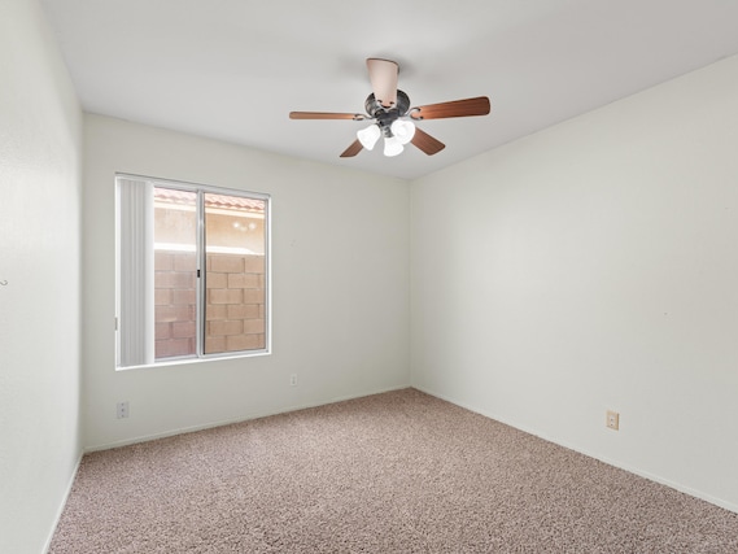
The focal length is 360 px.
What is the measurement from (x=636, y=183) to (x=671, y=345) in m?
1.01

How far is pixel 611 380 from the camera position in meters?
2.45

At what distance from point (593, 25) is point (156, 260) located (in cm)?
322

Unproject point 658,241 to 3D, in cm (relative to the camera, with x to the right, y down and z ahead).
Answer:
(174, -21, 224)

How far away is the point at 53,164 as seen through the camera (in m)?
1.69

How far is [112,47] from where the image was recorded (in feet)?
6.09

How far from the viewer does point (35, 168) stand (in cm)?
142

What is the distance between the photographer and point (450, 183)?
12.1 ft

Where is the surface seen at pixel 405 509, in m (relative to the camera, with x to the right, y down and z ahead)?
(0.19, 1.24, 1.95)

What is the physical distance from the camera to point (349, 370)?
12.3 feet

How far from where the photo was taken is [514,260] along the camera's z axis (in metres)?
3.10

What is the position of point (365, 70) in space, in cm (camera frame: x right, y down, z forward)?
(-3, -117, 208)

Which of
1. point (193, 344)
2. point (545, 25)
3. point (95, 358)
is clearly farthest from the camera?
point (193, 344)

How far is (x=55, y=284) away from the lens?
173 cm

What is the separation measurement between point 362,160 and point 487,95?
1430 mm

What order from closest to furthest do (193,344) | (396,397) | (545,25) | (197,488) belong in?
(545,25) < (197,488) < (193,344) < (396,397)

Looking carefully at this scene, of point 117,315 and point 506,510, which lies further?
point 117,315

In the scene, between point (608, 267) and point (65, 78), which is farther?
point (608, 267)

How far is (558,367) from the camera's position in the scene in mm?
2763

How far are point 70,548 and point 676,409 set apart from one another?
3222 millimetres

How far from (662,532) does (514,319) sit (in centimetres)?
158

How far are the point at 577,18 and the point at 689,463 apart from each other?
8.01 ft
